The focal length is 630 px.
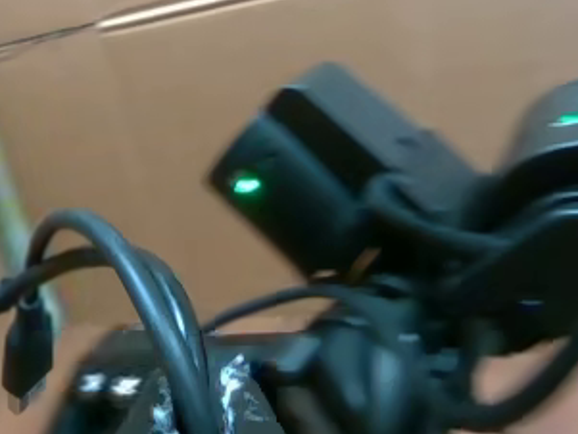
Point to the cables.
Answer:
(152,294)

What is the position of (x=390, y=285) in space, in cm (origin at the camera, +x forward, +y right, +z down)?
(21.3, 3.3, 2.2)

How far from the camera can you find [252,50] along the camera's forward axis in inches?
28.83

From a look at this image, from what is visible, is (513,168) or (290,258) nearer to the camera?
(513,168)

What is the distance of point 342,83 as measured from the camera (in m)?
0.24

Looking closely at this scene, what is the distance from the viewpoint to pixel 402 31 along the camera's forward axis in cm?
69.7

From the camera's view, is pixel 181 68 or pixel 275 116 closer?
pixel 275 116

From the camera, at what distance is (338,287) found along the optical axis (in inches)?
8.74

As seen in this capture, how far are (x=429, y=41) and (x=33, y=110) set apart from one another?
0.52 m

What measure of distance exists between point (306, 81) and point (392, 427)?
0.12 meters

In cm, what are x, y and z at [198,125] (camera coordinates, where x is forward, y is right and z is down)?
(78.2, -11.6, -11.6)

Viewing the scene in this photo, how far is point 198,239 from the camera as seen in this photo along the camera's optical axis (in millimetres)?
849

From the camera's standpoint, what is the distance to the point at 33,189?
0.87 m

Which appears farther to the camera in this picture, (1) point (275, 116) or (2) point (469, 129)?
(2) point (469, 129)

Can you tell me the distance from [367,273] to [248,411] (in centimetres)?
14.6

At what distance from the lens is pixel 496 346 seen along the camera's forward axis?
0.20 meters

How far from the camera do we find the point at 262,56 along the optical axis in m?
0.73

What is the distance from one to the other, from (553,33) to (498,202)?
0.56 metres
